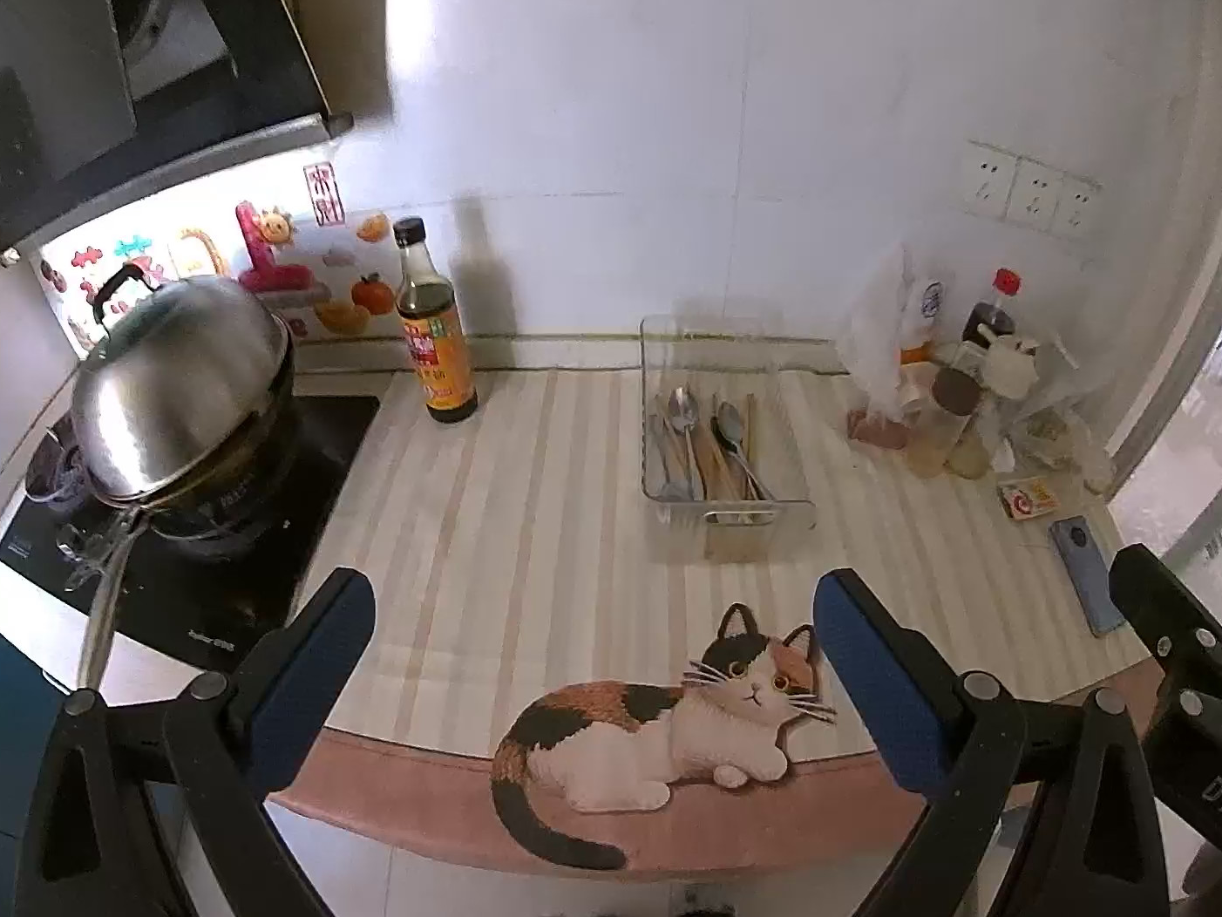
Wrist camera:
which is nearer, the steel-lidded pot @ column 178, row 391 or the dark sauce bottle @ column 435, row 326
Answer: the steel-lidded pot
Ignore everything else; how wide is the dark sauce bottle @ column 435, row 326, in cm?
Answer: about 6.0 cm
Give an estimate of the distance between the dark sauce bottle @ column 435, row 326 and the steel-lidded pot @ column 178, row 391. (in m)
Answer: about 0.265 m
